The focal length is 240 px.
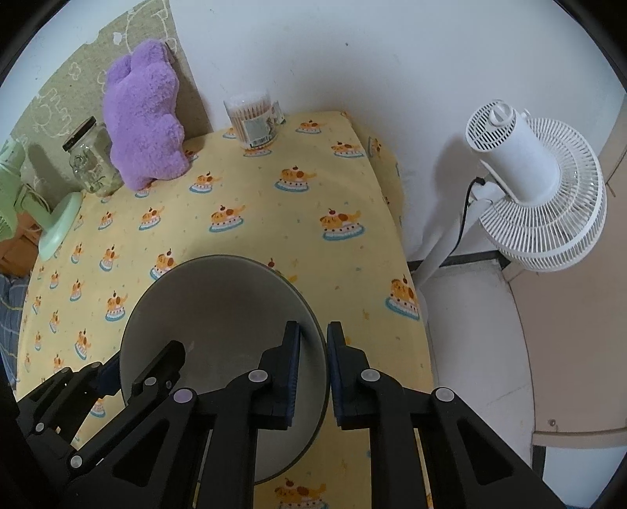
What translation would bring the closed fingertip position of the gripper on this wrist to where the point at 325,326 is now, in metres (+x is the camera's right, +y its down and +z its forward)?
(0.009, 0.007, 0.048)

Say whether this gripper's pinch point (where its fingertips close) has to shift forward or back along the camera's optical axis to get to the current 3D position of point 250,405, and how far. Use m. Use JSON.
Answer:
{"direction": "back", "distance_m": 0.065}

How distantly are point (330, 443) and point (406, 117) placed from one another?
465 millimetres

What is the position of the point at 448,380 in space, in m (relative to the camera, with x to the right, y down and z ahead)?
(0.531, 0.435, 0.755)

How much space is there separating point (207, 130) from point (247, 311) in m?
0.34

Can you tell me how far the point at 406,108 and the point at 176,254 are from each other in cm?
41.1

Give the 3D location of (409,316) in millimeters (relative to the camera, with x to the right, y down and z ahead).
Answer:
(77, 38, 176)

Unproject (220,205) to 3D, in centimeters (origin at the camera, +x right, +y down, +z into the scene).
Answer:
(-9.8, -6.8, 24.3)

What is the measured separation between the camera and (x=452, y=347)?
0.81 meters

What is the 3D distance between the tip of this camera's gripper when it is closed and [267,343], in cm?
3.5

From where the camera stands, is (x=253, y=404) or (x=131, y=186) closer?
(x=253, y=404)

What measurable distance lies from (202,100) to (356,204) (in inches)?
11.72

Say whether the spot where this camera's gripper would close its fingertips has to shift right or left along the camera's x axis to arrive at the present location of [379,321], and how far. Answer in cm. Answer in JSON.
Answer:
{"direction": "right", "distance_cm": 5.0}

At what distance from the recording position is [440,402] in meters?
0.06

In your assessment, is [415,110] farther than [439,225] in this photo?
No

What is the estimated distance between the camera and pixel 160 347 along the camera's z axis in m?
0.13

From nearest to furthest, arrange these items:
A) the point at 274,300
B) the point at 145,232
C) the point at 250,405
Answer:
the point at 250,405 < the point at 274,300 < the point at 145,232

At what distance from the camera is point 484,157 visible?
0.23 meters

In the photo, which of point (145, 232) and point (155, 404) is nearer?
point (155, 404)

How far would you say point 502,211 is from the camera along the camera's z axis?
0.995 feet

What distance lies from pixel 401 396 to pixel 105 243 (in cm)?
37.4

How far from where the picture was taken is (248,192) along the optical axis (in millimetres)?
246

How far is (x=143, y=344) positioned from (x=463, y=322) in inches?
41.03

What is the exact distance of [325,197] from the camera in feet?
0.76

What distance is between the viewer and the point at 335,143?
0.900 ft

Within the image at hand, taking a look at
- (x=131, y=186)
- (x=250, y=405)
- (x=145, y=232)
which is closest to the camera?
(x=250, y=405)

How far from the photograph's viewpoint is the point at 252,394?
69 millimetres
